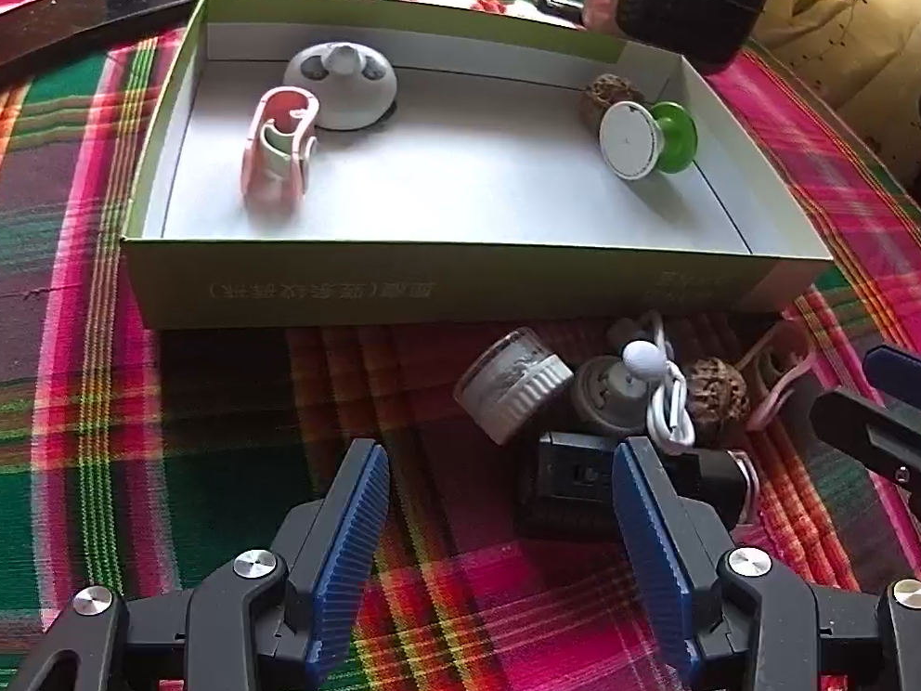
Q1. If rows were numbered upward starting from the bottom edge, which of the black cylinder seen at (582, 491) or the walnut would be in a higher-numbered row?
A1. The walnut.

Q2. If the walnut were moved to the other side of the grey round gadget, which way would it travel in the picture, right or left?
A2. Left.

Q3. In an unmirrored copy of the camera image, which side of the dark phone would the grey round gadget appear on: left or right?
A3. Right.

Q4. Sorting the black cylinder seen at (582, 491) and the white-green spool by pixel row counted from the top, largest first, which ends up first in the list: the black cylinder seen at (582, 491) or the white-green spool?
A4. The black cylinder.

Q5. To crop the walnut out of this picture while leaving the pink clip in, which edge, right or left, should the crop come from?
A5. Right.

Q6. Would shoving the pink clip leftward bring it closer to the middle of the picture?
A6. No.

